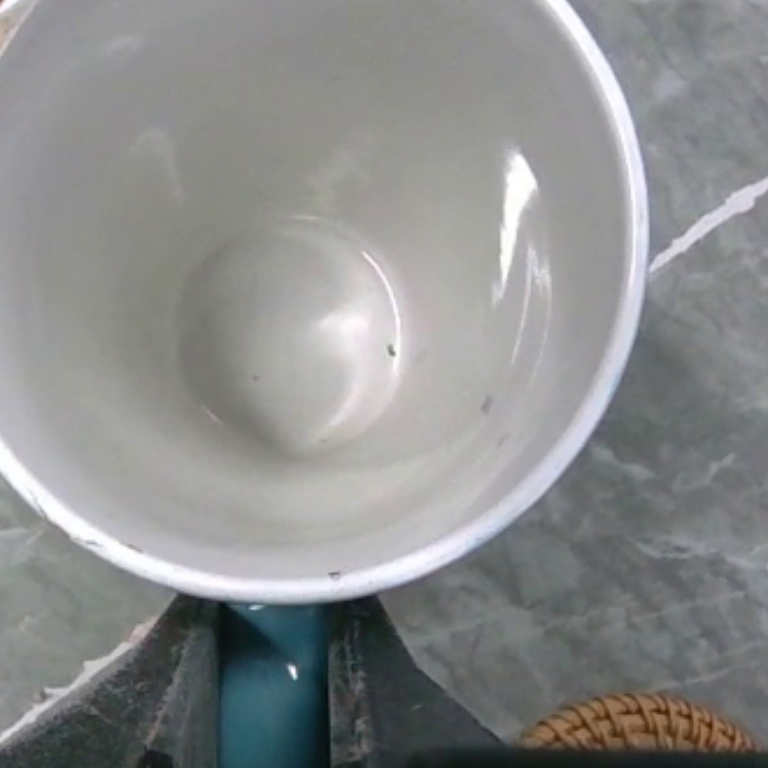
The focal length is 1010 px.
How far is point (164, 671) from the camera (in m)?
0.104
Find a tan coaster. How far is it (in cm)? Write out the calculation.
Location: (627, 720)
Edge pixels: (543, 720), (732, 723)
Size in pixels = √((732 − 543)² + (723 − 720)²) = 189 px
Physical size ≈ 5.0 cm
Depth = focal length × physical size / size in pixels = 1010 × 5.0 / 189 = 26.7 cm
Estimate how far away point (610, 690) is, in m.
0.261
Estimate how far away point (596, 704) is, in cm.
25.8
